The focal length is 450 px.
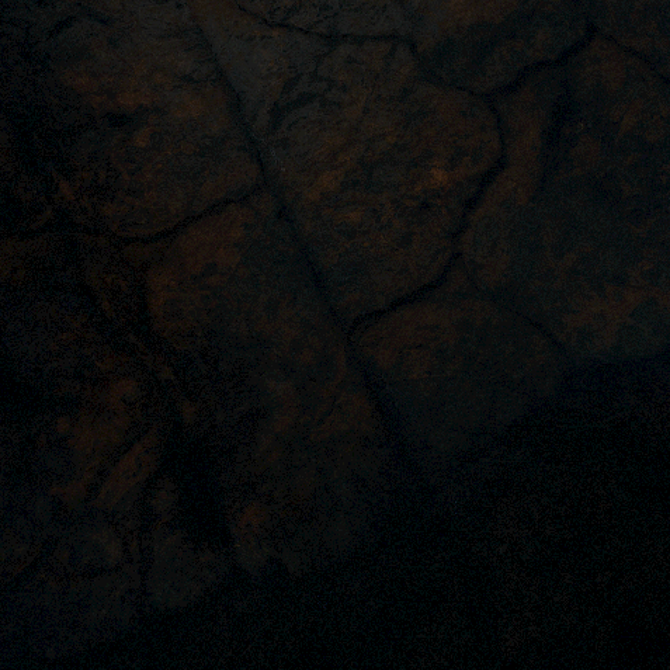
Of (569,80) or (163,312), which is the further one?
(569,80)

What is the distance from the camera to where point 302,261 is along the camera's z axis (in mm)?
3535

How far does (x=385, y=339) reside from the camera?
3.25m

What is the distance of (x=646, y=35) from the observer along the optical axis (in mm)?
3480

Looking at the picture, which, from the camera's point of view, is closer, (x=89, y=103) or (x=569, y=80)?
(x=89, y=103)

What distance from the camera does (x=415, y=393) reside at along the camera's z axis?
10.3 ft

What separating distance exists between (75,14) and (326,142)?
5.97 feet

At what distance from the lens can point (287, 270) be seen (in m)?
3.47

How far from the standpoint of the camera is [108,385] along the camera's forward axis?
3484 millimetres

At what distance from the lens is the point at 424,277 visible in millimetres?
3397

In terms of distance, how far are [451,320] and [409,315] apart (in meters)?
0.32

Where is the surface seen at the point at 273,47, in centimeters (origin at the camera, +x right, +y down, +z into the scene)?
(-45, -214, 319)

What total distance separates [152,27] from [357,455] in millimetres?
3269

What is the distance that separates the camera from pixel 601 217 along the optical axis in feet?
11.7

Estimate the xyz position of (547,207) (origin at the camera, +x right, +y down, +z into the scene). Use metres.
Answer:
(1.79, -1.08, 3.55)

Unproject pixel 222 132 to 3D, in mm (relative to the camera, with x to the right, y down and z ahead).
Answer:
(-850, -1558, 3397)

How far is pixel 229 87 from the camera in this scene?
132 inches

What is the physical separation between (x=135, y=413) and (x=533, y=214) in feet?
11.4

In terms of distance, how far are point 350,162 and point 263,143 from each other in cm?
72

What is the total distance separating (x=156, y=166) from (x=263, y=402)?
1.88 meters

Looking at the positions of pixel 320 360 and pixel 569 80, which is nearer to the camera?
pixel 320 360
